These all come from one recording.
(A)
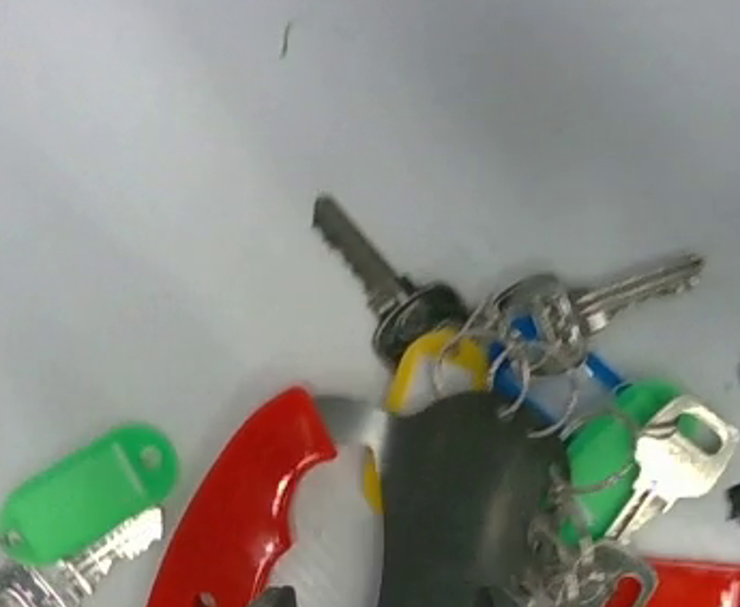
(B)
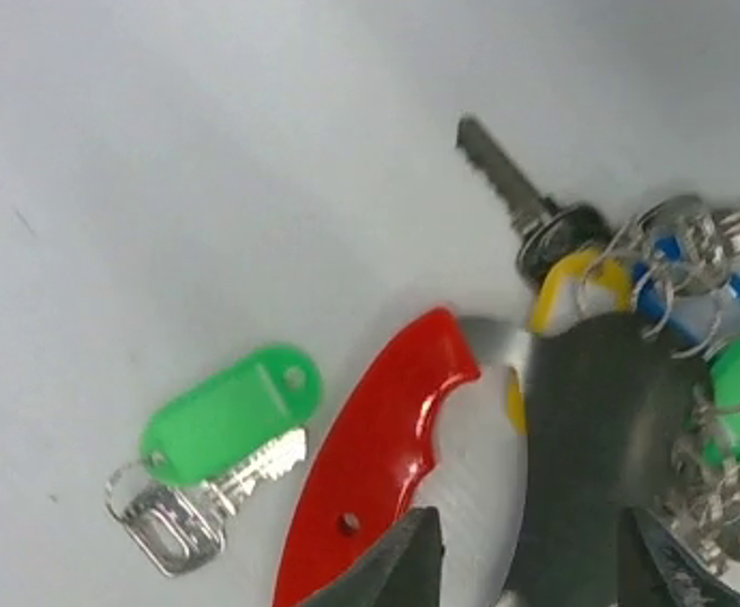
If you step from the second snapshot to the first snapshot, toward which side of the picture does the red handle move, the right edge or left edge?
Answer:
Left edge
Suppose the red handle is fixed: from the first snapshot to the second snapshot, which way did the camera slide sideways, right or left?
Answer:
Left
